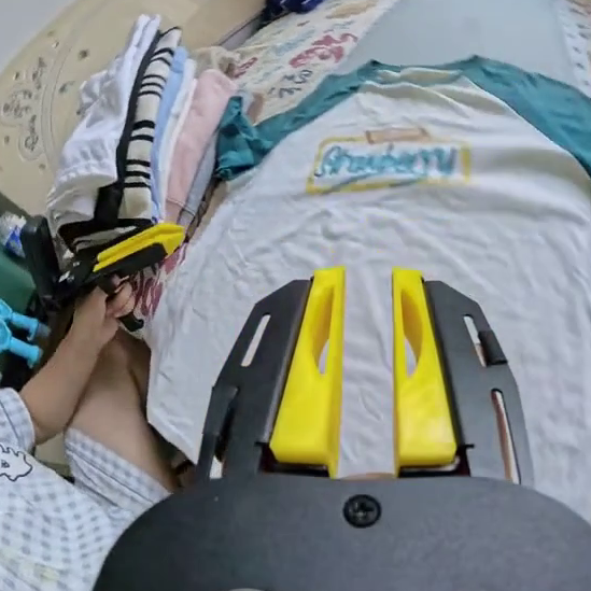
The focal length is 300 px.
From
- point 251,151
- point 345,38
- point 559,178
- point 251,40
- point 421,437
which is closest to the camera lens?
point 421,437

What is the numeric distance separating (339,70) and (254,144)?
0.289 metres

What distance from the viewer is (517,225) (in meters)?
0.271

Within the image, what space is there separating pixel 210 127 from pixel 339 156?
346 mm

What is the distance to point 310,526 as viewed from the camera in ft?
0.147

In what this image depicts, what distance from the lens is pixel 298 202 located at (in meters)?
0.462

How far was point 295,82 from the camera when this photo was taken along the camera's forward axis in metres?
0.723

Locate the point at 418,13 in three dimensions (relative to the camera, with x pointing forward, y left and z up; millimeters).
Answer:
(608, -313, 838)

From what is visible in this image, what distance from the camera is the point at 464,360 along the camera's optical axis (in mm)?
71

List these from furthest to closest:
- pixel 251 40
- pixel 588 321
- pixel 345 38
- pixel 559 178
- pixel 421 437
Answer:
pixel 251 40, pixel 345 38, pixel 559 178, pixel 588 321, pixel 421 437

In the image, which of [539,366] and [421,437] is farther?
[539,366]

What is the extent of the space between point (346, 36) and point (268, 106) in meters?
0.365

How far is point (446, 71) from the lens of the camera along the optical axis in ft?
1.351

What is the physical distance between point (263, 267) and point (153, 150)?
308 millimetres

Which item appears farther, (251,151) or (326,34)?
(326,34)

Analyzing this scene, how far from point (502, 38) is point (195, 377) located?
35.12 inches

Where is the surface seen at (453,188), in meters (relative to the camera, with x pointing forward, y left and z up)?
(0.330, -0.194, 0.135)

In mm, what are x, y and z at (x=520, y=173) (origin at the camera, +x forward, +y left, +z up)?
(290, -276, 154)

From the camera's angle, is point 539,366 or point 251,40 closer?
point 539,366

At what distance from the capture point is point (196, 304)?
49.9cm

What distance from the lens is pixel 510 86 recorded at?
13.14 inches

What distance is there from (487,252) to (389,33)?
742 mm

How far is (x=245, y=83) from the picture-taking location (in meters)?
0.879
